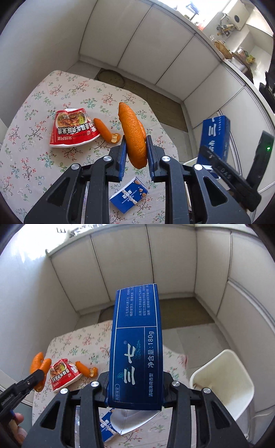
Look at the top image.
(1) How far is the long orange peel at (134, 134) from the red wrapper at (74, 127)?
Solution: 17.4 centimetres
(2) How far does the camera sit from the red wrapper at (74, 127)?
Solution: 21.0 centimetres
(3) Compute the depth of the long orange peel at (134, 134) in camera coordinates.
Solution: 11.0 centimetres
